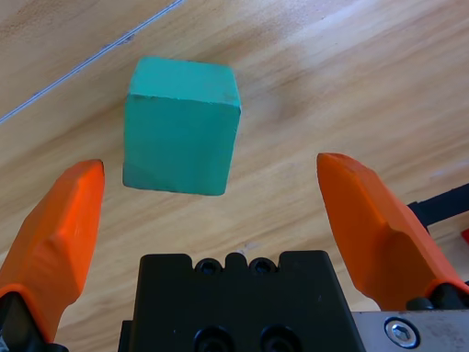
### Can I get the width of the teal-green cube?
40 mm

